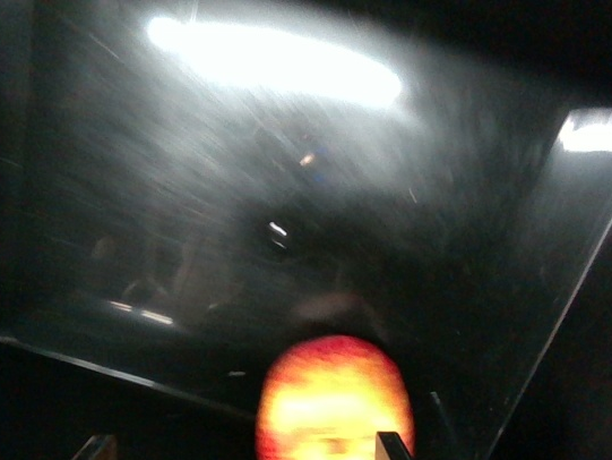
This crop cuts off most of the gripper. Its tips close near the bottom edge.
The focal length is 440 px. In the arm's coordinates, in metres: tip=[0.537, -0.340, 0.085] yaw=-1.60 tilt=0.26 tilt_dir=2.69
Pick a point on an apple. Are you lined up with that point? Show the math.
Apple: at (334, 391)
Going straight down, the gripper lands at: (274, 336)
Error right in the picture ≈ 0.033 m
Error up in the picture ≈ 0.000 m
Picture right, in the arm's axes = (cos(yaw), sin(yaw)) = (cos(-1.60), sin(-1.60)) = (-0.029, -1.000)
Picture up, in the arm's axes = (-sin(yaw), cos(yaw)) = (1.000, -0.029)
Move = error right × picture right + error up × picture up = 0.033 × (-0.029, -1.000) + 0.000 × (1.000, -0.029) = (-0.001, -0.033) m
Target = tip + move = (0.537, -0.340) + (-0.001, -0.033) = (0.536, -0.373) m
Distance to move = √((-0.001)² + (-0.033)²) = 0.033 m
Lined up (within 0.02 m)? 0.033 ≥ 0.02, so no
